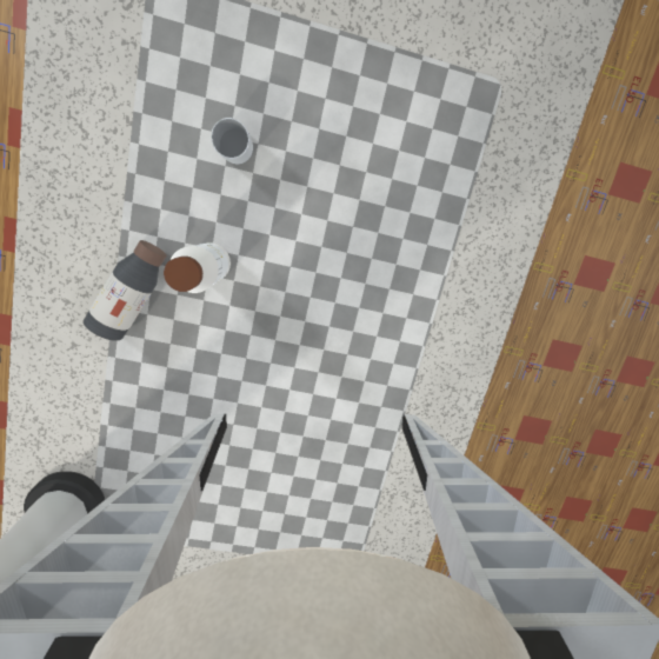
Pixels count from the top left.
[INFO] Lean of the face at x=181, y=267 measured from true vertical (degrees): 90
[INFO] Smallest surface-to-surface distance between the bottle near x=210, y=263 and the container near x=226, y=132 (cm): 8.7
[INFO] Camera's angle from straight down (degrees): 15
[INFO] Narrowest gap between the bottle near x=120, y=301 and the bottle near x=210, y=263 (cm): 2.1
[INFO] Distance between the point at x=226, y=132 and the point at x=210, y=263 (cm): 15.5
